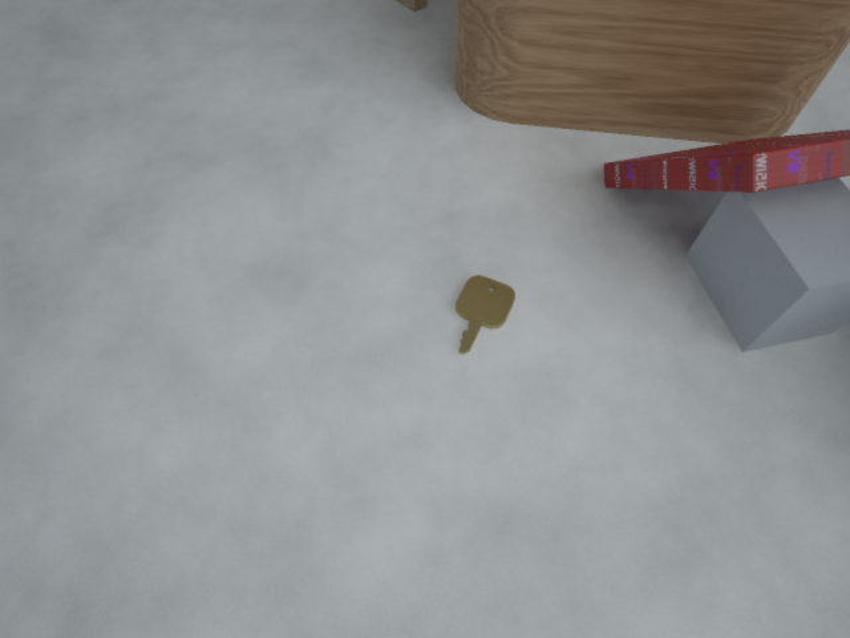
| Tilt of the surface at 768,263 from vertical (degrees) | 0 |
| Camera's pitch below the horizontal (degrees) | 59 |
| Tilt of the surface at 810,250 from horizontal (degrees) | 0 |
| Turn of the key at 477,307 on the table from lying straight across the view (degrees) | 65 |
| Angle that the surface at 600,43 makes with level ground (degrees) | 90 |
